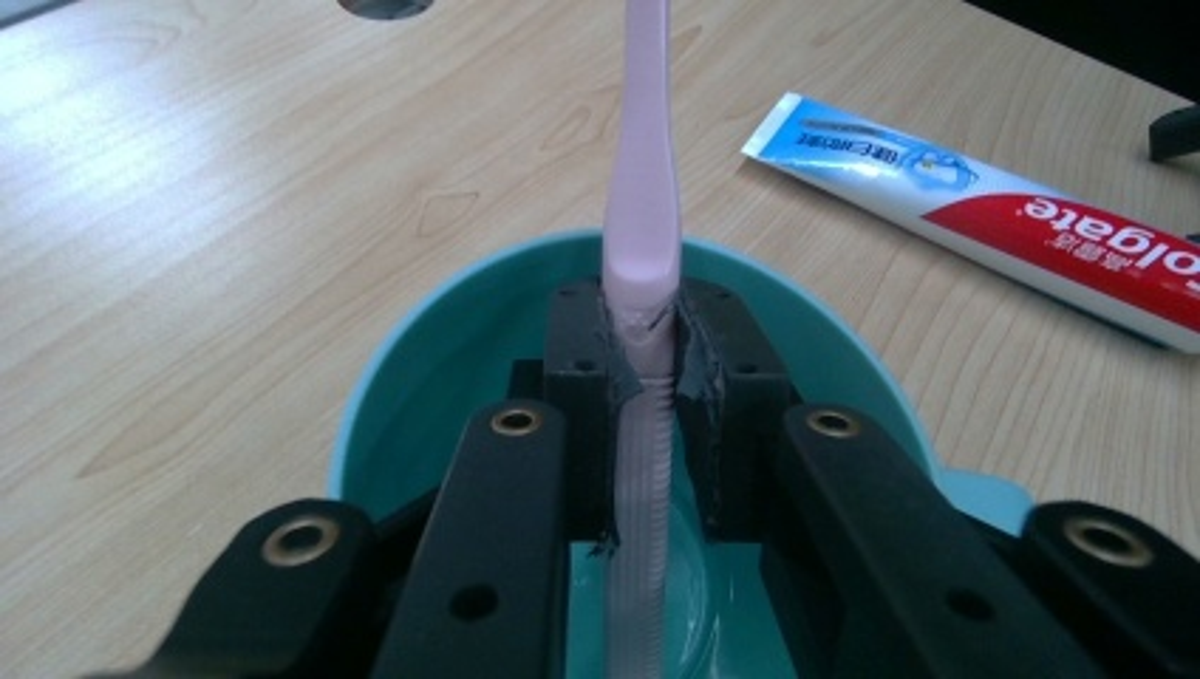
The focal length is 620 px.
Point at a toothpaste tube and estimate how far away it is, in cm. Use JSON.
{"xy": [994, 190], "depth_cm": 23.9}
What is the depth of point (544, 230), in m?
0.240
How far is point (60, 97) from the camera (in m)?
0.248
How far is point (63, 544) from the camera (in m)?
0.164
